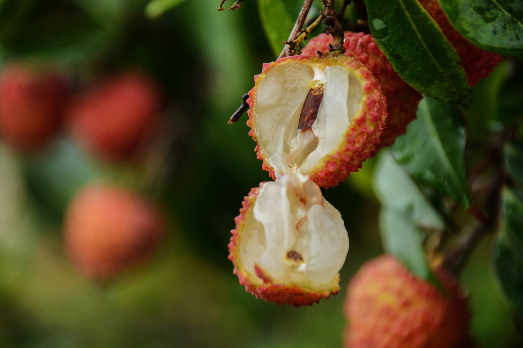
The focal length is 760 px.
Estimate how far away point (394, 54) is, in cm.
18.1
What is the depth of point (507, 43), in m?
0.180
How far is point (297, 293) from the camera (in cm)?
16.8
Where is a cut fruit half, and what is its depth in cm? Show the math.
Pixel: (316, 116)
Edge pixels: (249, 116), (386, 116)
Size in pixels = 386 − 249 = 137 px
True size ≈ 3.2 cm
Depth = focal length × true size / size in pixels = 760 × 3.2 / 137 = 17.8 cm
